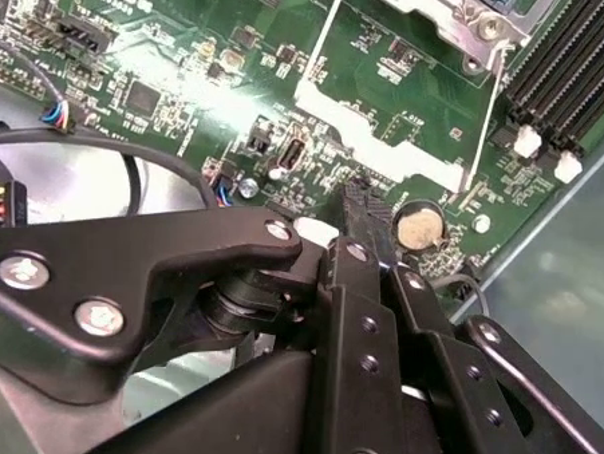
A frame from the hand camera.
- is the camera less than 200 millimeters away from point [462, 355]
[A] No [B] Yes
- B
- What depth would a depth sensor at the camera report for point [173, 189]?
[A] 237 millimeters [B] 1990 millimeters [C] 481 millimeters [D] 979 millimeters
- A
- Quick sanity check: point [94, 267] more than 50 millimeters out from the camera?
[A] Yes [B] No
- A
